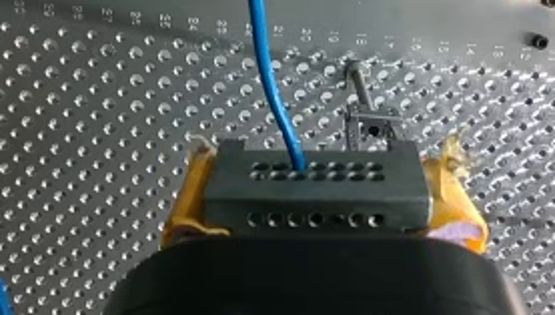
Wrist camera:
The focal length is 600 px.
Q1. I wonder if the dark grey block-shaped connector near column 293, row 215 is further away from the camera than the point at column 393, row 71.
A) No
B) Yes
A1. A

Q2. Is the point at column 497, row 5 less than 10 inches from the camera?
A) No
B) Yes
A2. A

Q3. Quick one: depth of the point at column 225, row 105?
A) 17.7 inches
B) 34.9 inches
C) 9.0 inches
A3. A

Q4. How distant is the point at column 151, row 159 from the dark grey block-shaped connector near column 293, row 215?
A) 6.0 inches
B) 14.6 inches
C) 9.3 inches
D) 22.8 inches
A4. B

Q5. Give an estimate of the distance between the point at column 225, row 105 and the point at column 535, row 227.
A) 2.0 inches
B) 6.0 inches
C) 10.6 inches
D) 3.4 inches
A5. C

